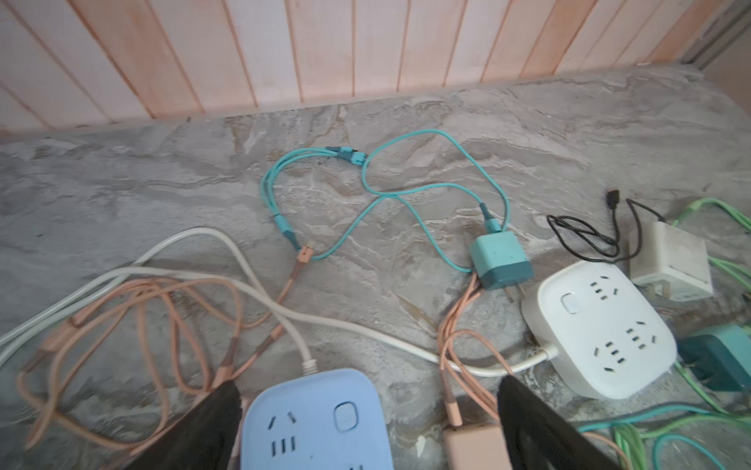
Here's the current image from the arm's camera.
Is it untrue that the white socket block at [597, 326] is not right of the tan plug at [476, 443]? yes
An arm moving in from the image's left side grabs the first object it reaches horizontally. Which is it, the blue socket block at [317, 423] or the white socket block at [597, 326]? the blue socket block
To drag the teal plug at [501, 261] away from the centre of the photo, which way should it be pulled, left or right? right
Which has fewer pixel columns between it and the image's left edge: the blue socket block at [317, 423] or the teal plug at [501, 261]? the blue socket block
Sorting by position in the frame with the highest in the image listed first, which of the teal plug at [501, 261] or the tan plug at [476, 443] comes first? the teal plug
